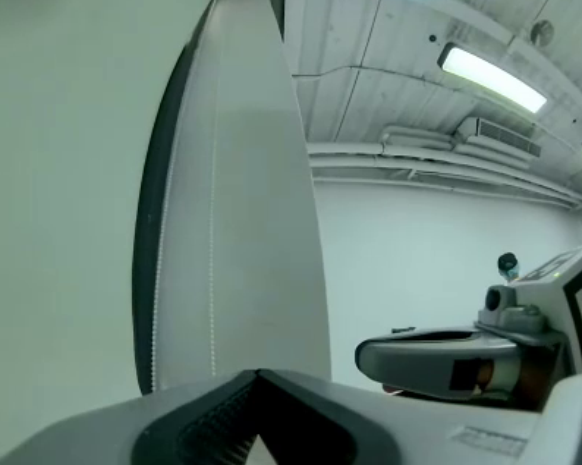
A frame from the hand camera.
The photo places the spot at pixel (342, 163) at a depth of 1.91 metres.
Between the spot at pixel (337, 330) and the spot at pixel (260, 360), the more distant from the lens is the spot at pixel (337, 330).
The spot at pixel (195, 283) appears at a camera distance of 0.27 metres.
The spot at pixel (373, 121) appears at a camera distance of 1.96 metres.
